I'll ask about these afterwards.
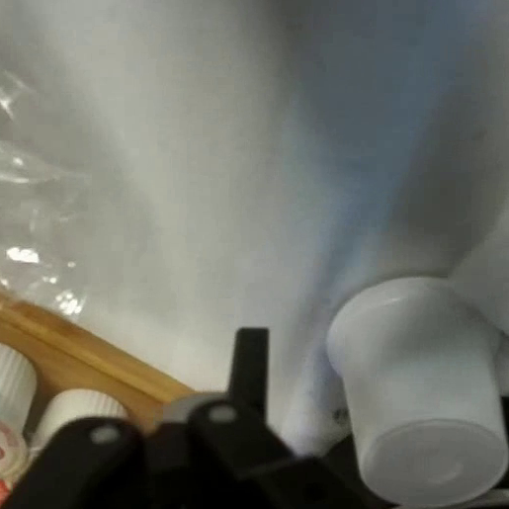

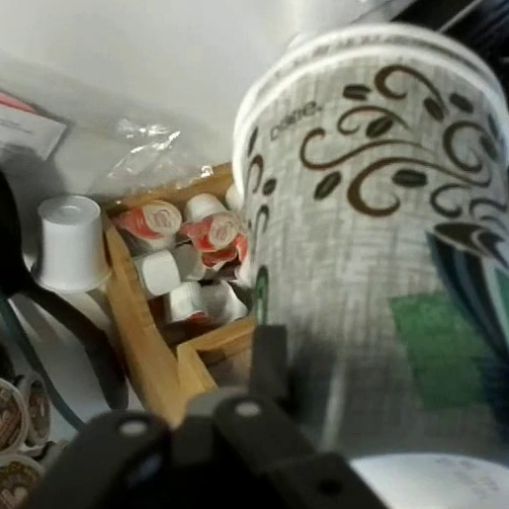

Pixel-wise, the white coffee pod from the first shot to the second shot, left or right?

left

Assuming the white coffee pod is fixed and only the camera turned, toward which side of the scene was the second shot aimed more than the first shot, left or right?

right

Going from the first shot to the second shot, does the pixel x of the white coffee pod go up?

no

